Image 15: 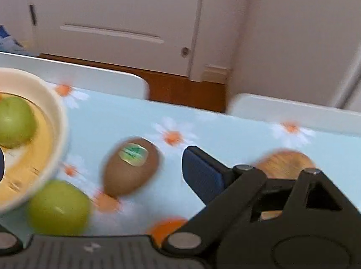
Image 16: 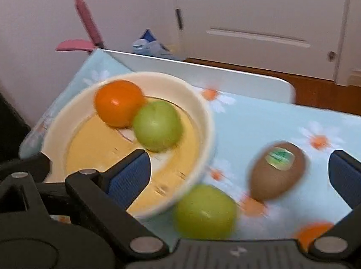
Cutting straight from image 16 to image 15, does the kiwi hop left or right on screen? left
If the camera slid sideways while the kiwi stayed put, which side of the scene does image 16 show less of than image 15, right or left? right
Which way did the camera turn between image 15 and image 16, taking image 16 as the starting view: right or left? right
